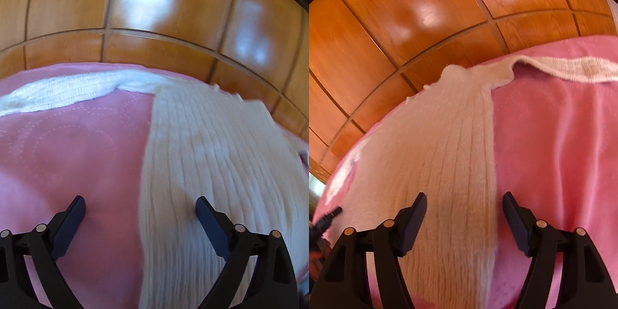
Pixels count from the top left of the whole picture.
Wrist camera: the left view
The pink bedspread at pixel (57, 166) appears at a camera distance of 120 mm.
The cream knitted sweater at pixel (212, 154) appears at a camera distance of 176 mm.
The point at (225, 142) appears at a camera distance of 199 mm.
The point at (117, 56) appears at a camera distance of 420 mm.
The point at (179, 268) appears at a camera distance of 82 mm.
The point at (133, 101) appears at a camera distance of 236 mm.
